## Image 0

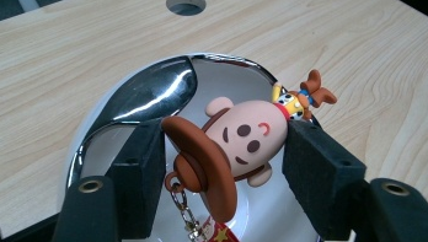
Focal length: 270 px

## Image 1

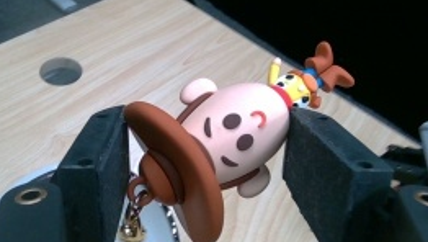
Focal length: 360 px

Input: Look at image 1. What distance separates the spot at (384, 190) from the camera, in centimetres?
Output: 7.7
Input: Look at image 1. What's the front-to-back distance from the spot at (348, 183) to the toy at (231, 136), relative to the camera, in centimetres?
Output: 2.2
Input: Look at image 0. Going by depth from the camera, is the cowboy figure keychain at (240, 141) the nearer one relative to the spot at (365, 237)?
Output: no
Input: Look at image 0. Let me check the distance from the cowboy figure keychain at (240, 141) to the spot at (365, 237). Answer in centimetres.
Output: 4.6
